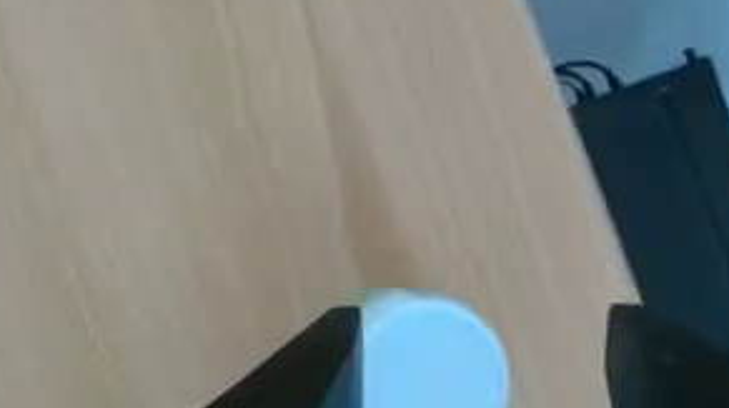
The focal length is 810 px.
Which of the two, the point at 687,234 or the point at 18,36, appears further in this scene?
the point at 687,234

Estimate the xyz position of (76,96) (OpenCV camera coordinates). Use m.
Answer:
(-0.063, -0.024, 0.182)

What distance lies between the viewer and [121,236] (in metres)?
0.181

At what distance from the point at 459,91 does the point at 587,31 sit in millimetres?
1057

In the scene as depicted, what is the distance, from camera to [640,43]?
1.179m

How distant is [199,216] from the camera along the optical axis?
0.183m

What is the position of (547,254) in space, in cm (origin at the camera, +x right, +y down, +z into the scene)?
(4.2, 1.2, 18.7)

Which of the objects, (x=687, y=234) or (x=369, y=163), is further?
(x=687, y=234)

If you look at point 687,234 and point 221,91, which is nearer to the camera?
point 221,91

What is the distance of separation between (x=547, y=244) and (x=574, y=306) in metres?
0.016

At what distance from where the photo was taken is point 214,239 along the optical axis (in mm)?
183

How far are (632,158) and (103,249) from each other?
1.964ft

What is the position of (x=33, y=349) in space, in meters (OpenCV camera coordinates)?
(-0.072, 0.032, 0.179)

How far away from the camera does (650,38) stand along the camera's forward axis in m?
1.180

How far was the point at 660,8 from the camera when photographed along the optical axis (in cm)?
118.2

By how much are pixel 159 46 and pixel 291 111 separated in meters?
0.033

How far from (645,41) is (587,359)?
1091 millimetres

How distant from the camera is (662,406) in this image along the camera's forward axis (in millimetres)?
87

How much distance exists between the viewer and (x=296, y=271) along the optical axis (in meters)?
0.184

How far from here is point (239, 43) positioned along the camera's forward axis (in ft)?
0.605

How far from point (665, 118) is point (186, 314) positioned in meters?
0.614
